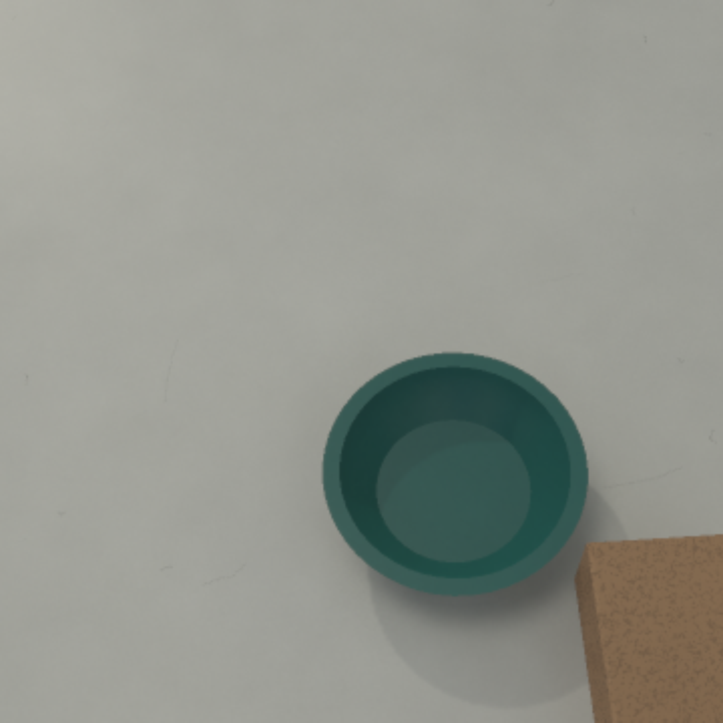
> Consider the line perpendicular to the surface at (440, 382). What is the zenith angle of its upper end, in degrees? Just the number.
59
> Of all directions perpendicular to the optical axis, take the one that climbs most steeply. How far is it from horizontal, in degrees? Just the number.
29
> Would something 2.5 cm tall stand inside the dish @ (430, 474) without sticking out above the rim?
nope
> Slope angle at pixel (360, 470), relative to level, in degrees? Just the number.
54
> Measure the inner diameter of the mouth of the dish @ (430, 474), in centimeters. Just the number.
5.8
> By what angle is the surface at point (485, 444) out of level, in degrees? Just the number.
0
